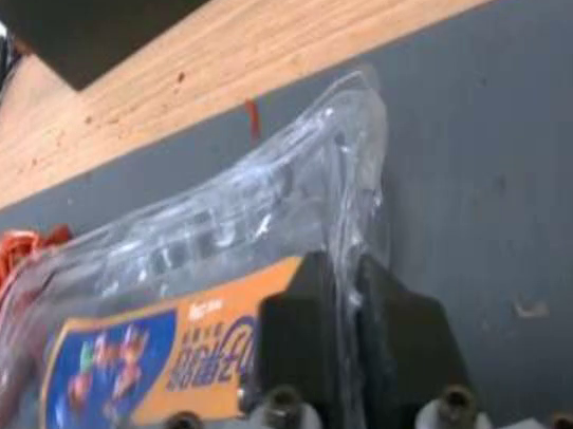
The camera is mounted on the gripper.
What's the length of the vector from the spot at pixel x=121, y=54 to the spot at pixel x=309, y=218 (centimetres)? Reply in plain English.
distance from the spot at pixel x=121, y=54 to the spot at pixel x=309, y=218 is roughly 27.2 centimetres
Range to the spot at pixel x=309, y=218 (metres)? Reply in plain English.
The spot at pixel x=309, y=218 is at a depth of 0.172 metres.
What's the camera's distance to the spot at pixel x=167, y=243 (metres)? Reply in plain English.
From the viewpoint of this photo, the spot at pixel x=167, y=243 is 0.210 metres away.
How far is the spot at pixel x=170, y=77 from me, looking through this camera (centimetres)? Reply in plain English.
In camera coordinates, the spot at pixel x=170, y=77 has a depth of 33.4 centimetres.
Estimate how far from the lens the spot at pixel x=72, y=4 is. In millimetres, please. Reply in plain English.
From the lens, the spot at pixel x=72, y=4 is about 366 millimetres away.
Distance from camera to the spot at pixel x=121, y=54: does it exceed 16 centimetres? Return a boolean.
true
